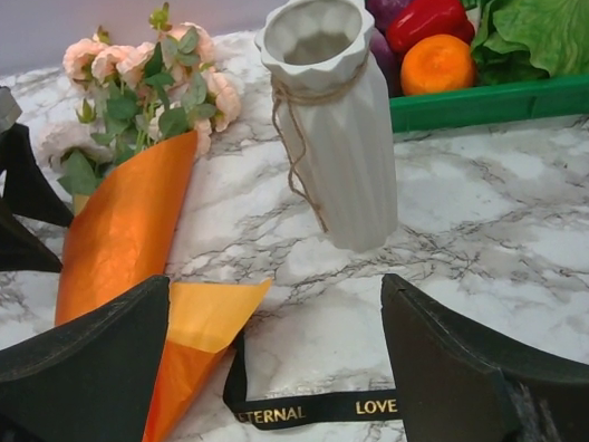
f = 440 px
- How much further from the camera does the spot at pixel <174, 418> appear to be than the spot at pixel <311, 39>? (in inches) Return JSON.
- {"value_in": 3.2}
- what is distance of the spot at pixel <385, 67> to the camera
(in inches) Return JSON.
- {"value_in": 19.8}
- What's the depth of the spot at pixel <337, 95> in this frame? (in inches) Return JSON.
- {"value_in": 10.5}
- how about the spot at pixel <201, 433>, is it farther than 30 in from the camera
Return JSON.
- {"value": false}
- How much farther into the scene does the spot at pixel <135, 270> lie than the spot at pixel <269, 20>? (in inches) Return JSON.
- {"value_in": 6.3}
- How far are the spot at pixel <385, 67> and the spot at pixel <201, 433> from each other? (in inches) Return JSON.
- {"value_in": 16.9}
